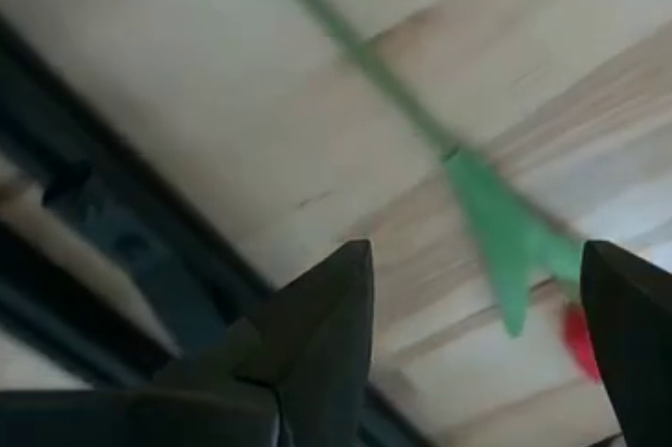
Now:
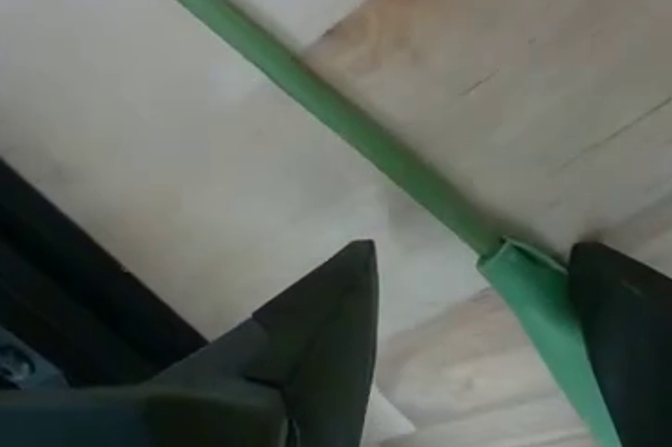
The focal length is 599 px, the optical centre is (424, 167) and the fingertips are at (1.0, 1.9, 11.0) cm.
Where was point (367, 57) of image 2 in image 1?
[397, 50]
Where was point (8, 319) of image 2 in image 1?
[138, 214]
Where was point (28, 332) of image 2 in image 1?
[149, 223]
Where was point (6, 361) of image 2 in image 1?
[132, 245]
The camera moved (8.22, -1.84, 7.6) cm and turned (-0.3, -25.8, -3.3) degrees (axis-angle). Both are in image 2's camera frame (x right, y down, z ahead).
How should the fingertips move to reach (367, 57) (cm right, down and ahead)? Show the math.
In image 1: (397, 50)
Lens distortion: small
With the camera's turn undone = (397, 50) rotated by (0.3, 25.8, 3.3) degrees = (689, 43)
Parallax in x = 689 - 367 = 322 px
Pixels from centre = 689 - 424 = 265 px
Depth = (focal length × move right - pixels from centre × move ahead) / parallax = (599 × 8.22 - 265 × 7.6) / 322 = (4923.78 - 2014) / 322 = 2909.78 / 322 = 9.0 cm
Right of the camera = (x - centre x) × depth / focal length = (367 - 424) × 9.0 / 599 = -0.9 cm
Down from the camera = (y - centre y) × depth / focal length = (57 - 167) × 9.0 / 599 = -1.7 cm
From the fingertips = (right, down, depth) - fingertips = (-0.9, -1.7, 9.0) - (1.0, 1.9, 11.0) = (-1.9, -3.6, -2.0) cm
Would the fingertips close on that exact spot? no
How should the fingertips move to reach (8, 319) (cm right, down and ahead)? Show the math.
In image 1: (138, 214)
Lens distortion: small
With the camera's turn undone = (138, 214) rotated by (0.3, 25.8, 3.3) degrees = (425, 199)
Parallax in x = 425 - 8 = 417 px
Pixels from centre = 425 - 424 = 1 px
Depth = (focal length × move right - pixels from centre × move ahead) / parallax = (599 × 8.22 - 1 × 7.6) / 417 = (4923.78 - 7.6) / 417 = 4916.18 / 417 = 11.8 cm
Right of the camera = (x - centre x) × depth / focal length = (8 - 424) × 11.8 / 599 = -8.2 cm
Down from the camera = (y - centre y) × depth / focal length = (319 - 167) × 11.8 / 599 = 3.0 cm
From the fingertips = (right, down, depth) - fingertips = (-8.2, 3.0, 11.8) - (1.0, 1.9, 11.0) = (-9.2, 1.1, 0.8) cm
Would the fingertips close on that exact spot? no
